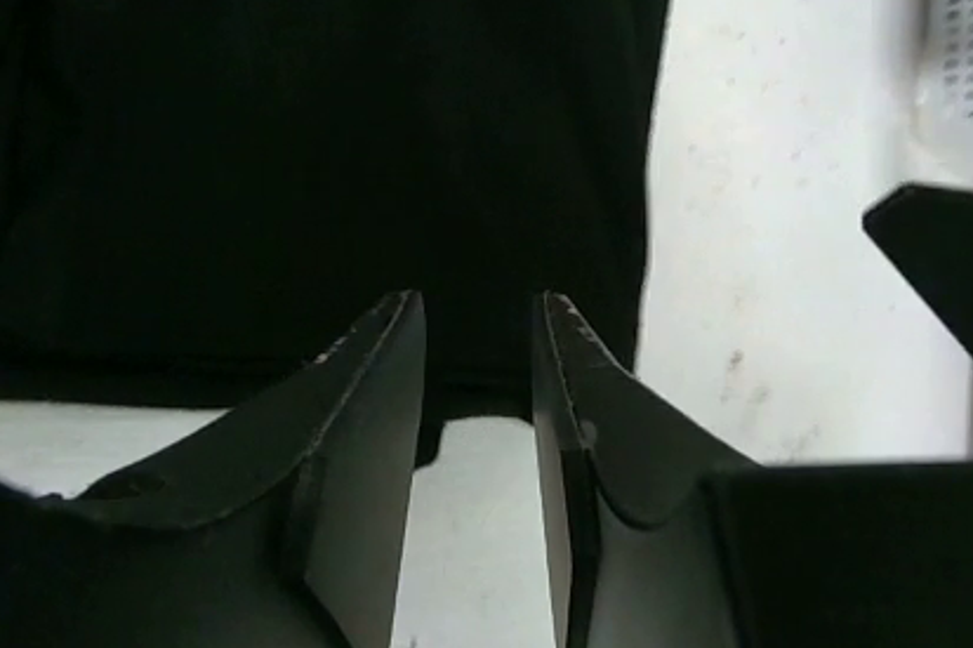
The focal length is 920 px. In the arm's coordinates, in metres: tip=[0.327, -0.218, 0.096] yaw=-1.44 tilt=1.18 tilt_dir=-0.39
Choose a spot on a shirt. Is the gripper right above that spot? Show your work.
Shirt: at (286, 60)
Where the gripper would land: (215, 301)
Error right in the picture ≈ 0.018 m
Error up in the picture ≈ 0.055 m
Picture right, in the arm's axes = (cos(yaw), sin(yaw)) = (cos(-1.44), sin(-1.44)) = (0.130, -0.991)
Picture up, in the arm's axes = (-sin(yaw), cos(yaw)) = (0.991, 0.130)
Move = error right × picture right + error up × picture up = 0.018 × (0.130, -0.991) + 0.055 × (0.991, 0.130) = (0.057, -0.011) m
Goal = tip + move = (0.327, -0.218) + (0.057, -0.011) = (0.384, -0.229) m
Length of the move = √(0.057² + (-0.011)²) = 0.058 m
Lined up (within 0.02 m)? 0.058 ≥ 0.02, so no
